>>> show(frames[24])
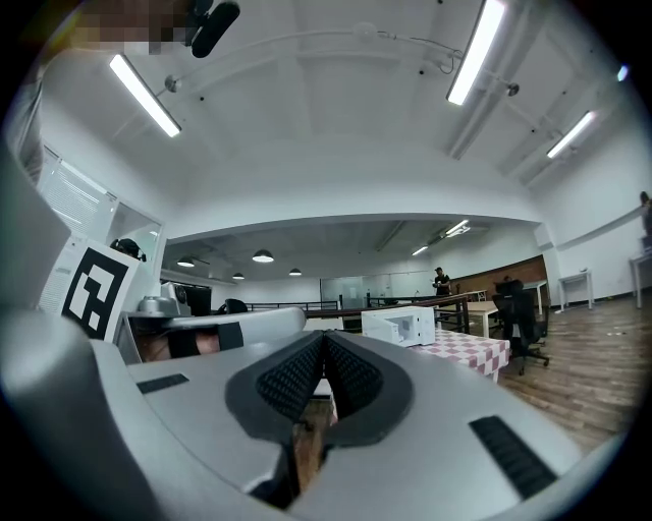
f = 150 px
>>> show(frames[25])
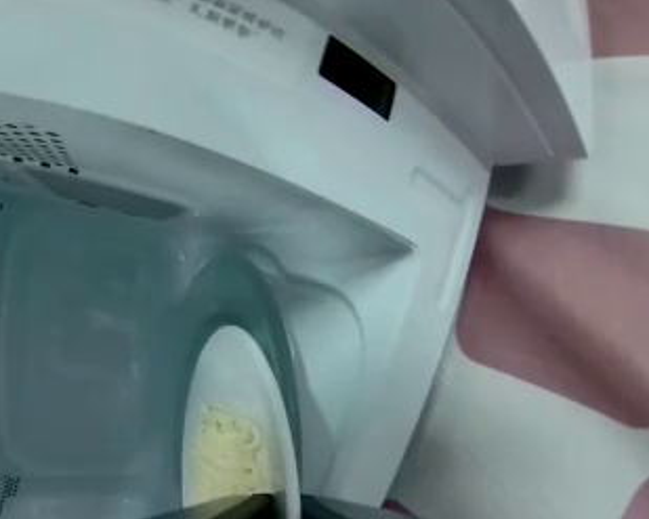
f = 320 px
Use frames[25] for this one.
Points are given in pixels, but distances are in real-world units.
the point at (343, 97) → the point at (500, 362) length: 0.1 m
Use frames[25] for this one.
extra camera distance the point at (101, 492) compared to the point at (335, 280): 0.1 m
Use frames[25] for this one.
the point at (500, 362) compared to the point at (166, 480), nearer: the point at (500, 362)
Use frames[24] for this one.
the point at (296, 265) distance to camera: 6.4 m
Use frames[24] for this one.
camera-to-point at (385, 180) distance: 2.1 m
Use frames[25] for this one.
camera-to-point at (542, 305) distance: 0.1 m
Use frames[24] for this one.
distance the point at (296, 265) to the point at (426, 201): 5.3 m
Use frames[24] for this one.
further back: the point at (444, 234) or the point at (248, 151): the point at (444, 234)
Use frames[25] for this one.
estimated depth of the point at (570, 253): 0.1 m
